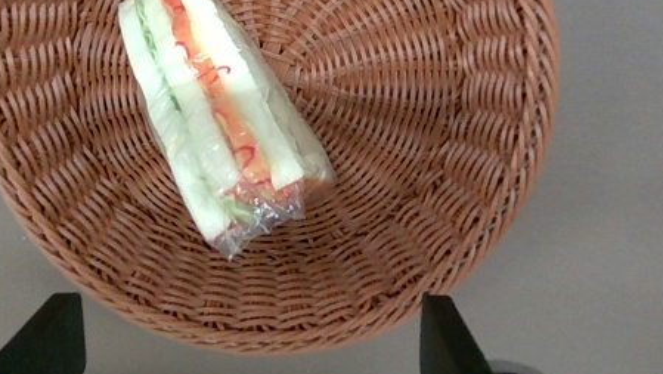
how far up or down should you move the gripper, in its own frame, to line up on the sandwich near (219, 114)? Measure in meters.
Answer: 0.04 m up.
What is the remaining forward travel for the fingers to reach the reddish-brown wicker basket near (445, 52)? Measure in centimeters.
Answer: 17 cm.
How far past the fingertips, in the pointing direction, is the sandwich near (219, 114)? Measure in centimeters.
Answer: 8 cm.
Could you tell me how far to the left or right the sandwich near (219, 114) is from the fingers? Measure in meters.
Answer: 0.02 m left.
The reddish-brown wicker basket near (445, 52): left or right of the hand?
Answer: Right.
